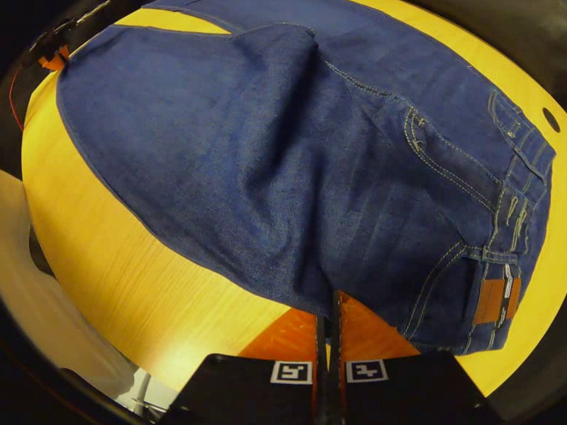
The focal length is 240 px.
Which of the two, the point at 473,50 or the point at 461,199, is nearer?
the point at 461,199

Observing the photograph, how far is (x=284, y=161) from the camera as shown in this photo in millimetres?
150

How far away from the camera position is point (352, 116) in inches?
6.14

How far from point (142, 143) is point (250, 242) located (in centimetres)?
13.5

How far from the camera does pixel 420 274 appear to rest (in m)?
0.128

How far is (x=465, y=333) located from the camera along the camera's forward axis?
11.2 cm

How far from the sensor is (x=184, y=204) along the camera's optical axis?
0.508ft

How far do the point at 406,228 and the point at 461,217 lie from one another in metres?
0.047

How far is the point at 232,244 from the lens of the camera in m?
0.143

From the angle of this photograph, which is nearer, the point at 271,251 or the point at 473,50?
the point at 271,251

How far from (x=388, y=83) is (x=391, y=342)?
21.1 cm

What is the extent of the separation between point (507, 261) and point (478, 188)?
73 millimetres

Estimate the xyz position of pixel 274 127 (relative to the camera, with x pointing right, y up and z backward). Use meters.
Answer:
(-0.007, 0.062, -0.145)

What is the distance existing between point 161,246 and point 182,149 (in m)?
0.081

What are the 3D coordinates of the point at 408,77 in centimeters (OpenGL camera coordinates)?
(10.9, 14.2, -16.2)

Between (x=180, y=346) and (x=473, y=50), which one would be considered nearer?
(x=180, y=346)

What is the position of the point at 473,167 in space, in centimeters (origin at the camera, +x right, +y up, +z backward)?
(14.3, 3.8, -13.5)

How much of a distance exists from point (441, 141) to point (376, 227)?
9.5 centimetres

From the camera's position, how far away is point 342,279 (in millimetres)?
133

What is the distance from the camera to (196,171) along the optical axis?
0.519 ft

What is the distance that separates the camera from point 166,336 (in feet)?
0.473
